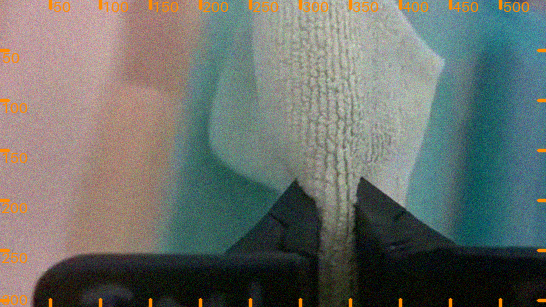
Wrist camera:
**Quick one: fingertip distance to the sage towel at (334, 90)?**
3.3 cm

